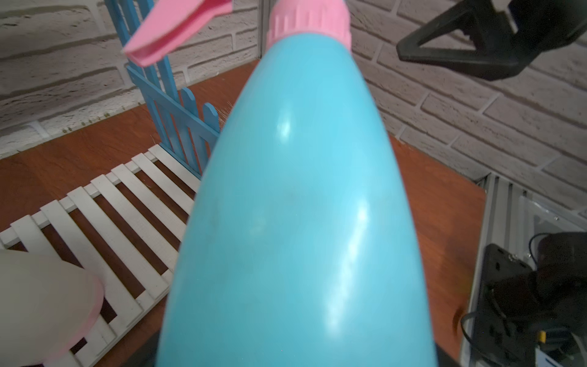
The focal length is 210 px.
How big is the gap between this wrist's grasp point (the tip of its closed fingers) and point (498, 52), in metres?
0.222

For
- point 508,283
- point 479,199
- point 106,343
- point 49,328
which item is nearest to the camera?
point 49,328

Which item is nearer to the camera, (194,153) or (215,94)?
(194,153)

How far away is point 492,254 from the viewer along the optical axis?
35.7cm

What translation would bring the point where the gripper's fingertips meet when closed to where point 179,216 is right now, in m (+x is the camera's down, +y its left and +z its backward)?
(-0.011, 0.168, -0.221)

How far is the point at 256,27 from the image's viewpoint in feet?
2.032

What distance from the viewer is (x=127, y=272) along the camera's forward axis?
0.264 meters

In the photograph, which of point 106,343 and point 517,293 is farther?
point 517,293

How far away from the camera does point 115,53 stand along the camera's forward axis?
406 millimetres

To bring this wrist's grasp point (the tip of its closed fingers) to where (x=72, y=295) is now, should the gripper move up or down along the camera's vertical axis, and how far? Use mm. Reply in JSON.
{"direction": "down", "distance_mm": 46}

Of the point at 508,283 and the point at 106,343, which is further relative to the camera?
the point at 508,283

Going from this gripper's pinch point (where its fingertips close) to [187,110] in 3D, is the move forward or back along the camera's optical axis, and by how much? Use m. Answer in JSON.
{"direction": "forward", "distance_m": 0.154}

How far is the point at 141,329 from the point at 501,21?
44.0 cm

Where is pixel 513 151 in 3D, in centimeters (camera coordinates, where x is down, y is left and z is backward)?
(-7.6, -48.1, -44.0)

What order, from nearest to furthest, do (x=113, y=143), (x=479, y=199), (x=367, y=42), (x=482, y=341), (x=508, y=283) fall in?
(x=482, y=341), (x=508, y=283), (x=113, y=143), (x=479, y=199), (x=367, y=42)

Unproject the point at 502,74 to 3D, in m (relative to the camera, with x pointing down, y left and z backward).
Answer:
(-0.083, -0.164, -0.158)

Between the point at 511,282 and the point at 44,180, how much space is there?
0.728m

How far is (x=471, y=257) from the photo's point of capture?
0.360 m

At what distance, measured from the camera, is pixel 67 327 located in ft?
0.650

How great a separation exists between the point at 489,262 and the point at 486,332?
0.376ft

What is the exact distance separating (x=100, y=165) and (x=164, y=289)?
24.9 cm

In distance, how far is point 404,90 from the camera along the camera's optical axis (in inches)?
19.65

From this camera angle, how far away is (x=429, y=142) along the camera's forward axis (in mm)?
528

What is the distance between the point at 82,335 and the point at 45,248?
0.123 m

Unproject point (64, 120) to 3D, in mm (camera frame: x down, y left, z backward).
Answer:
(-125, 431, -395)

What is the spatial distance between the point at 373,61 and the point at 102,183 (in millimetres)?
604

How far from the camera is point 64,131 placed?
0.401 meters
